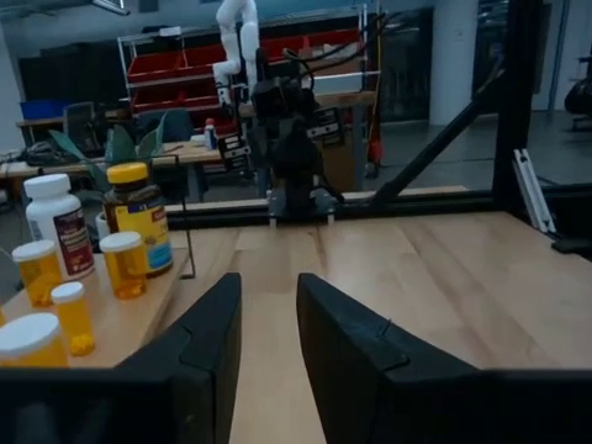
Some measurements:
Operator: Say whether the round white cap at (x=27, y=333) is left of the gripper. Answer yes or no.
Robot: Yes
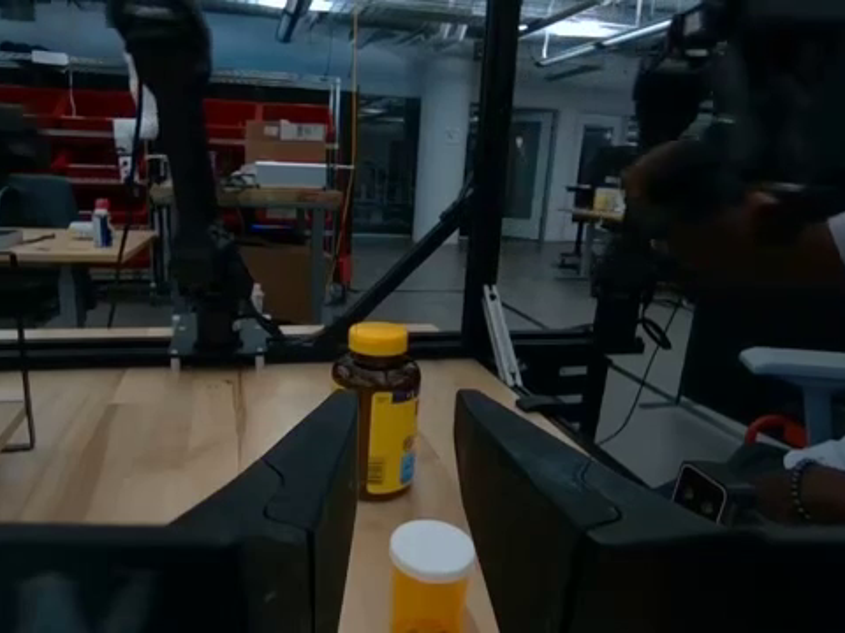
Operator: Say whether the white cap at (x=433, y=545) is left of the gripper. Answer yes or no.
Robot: No
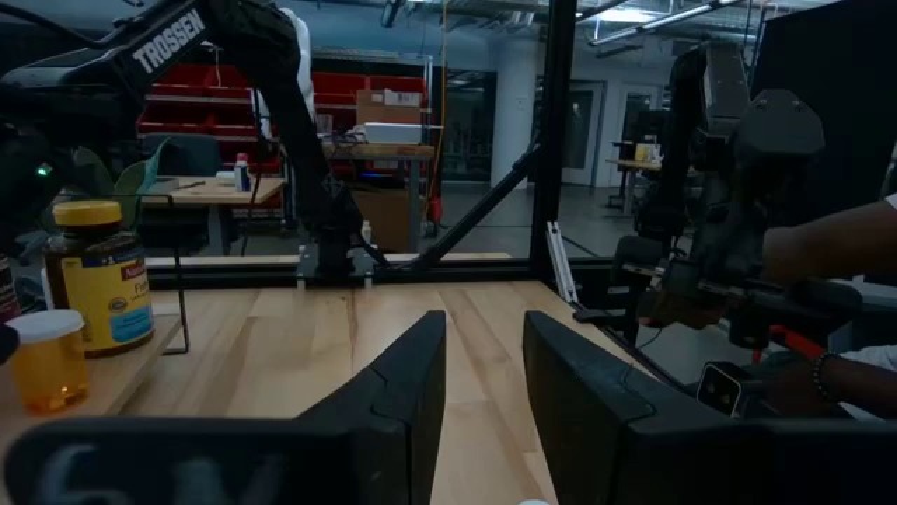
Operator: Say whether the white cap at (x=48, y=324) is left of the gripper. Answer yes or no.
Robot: Yes
